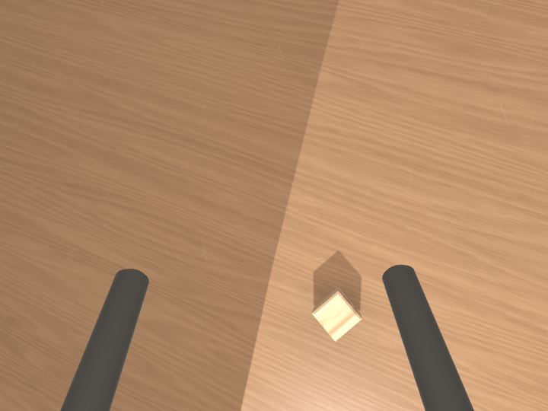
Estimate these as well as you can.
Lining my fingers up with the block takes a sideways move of 45 millimetres to the right.
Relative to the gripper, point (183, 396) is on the left.
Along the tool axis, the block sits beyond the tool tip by 62 millimetres.
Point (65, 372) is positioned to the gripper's left.
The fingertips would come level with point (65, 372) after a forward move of 69 millimetres.
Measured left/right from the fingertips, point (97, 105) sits 143 millimetres to the left.
